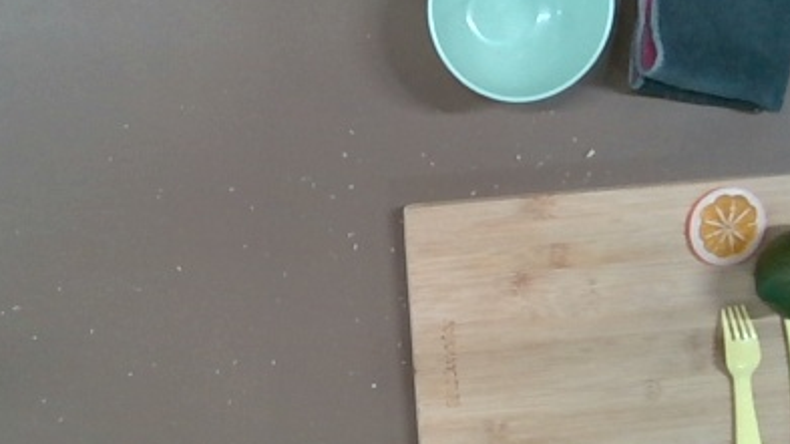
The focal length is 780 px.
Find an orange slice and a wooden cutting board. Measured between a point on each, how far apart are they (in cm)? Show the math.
Orange slice: at (726, 219), depth ≈ 56.2 cm
Wooden cutting board: at (569, 350), depth ≈ 58.1 cm
Offset across the image ≈ 14.6 cm
Depth offset = 58.1 - 56.2 = 1.9 cm
Straight-line distance = sqrt(offset across the image^2 + depth offset^2) = sqrt(14.6^2 + 1.9^2) = 14.7 cm
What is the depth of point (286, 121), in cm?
56.0
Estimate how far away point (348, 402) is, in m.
0.600
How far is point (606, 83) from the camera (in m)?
0.559
